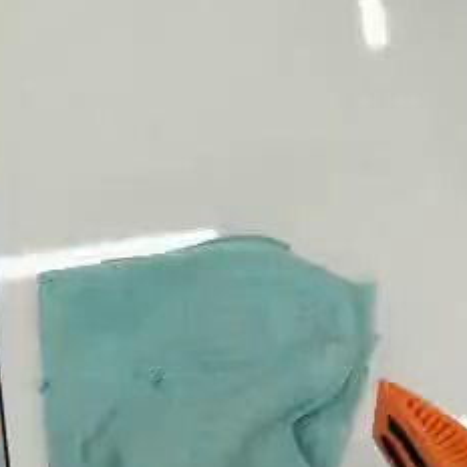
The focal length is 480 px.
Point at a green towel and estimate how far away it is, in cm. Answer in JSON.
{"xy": [208, 365], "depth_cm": 25.7}
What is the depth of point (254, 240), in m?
0.28
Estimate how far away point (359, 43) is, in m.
0.30
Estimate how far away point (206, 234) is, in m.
0.29
